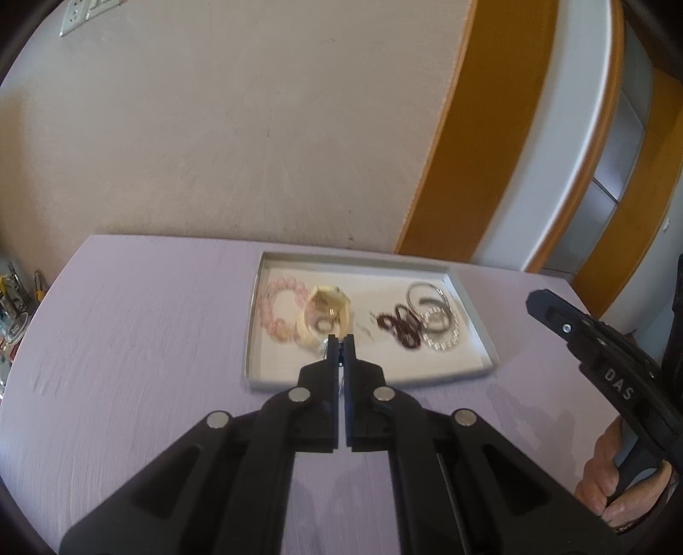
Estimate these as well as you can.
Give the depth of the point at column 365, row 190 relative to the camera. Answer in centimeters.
38.8
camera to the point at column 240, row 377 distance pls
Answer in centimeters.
23.9
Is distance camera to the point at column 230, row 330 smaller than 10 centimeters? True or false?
False.
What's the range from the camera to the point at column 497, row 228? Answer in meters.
0.453
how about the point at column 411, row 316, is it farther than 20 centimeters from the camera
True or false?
True.
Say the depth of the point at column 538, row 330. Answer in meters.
0.380
